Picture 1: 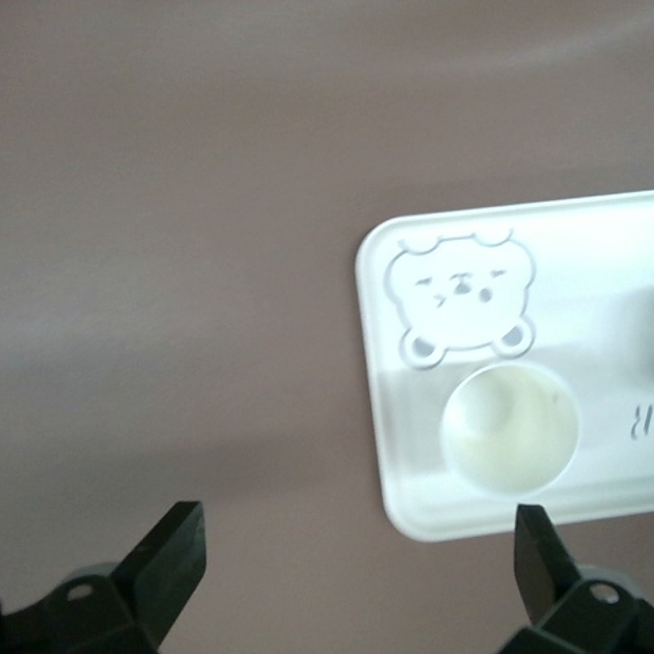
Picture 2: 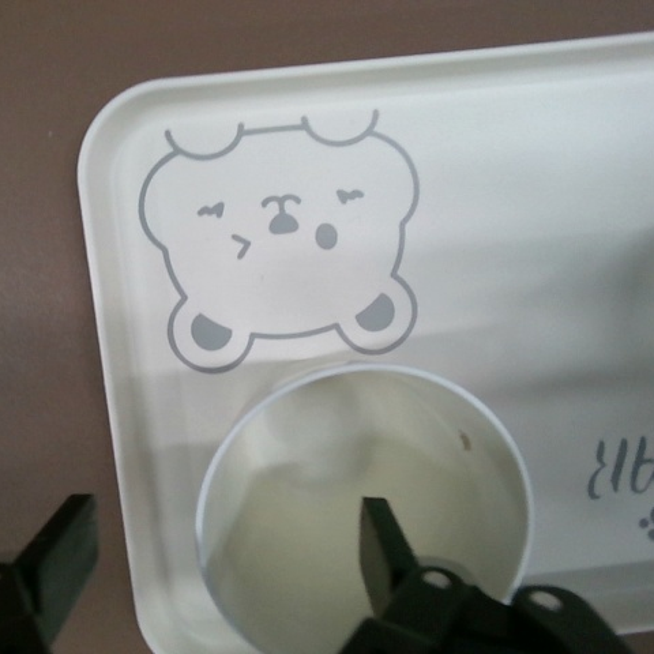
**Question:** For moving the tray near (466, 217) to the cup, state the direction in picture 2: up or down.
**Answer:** Down.

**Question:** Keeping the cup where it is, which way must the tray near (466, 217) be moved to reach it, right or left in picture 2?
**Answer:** Left.

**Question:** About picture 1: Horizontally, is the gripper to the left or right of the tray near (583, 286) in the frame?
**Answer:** Left.

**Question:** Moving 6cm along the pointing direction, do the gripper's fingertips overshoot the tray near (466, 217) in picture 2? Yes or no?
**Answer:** Yes.

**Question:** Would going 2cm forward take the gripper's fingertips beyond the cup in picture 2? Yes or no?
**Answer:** No.

